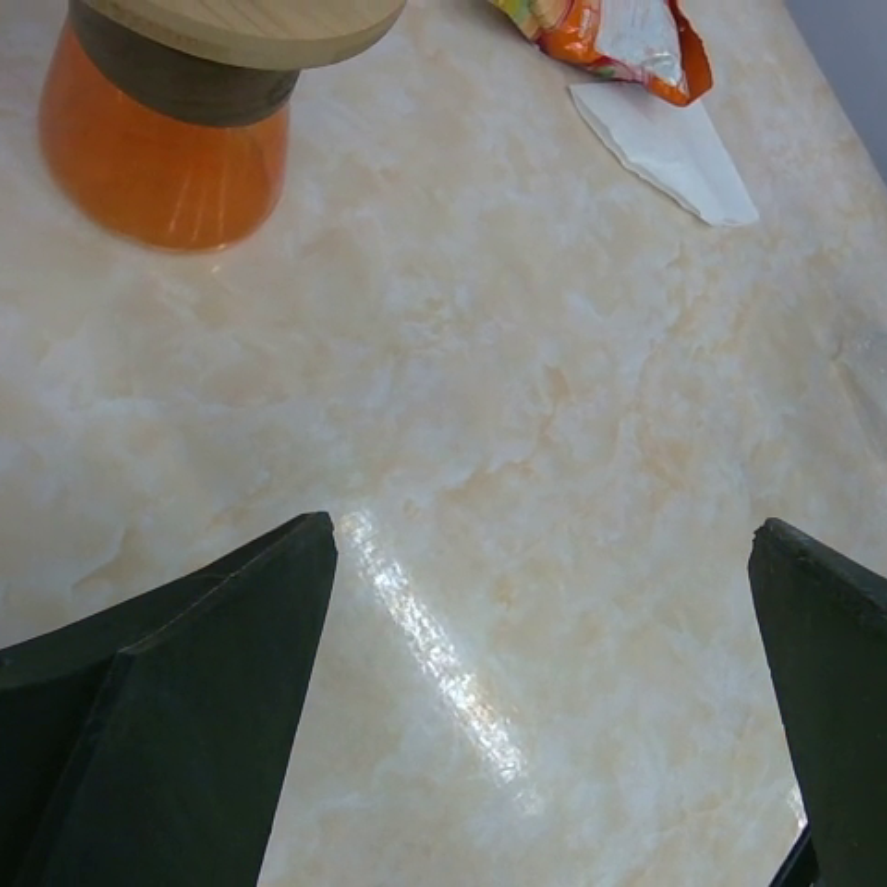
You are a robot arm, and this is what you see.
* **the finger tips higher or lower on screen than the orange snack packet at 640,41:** Lower
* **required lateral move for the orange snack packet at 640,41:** Right
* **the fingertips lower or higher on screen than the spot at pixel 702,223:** Lower
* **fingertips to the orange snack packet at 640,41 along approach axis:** 388mm
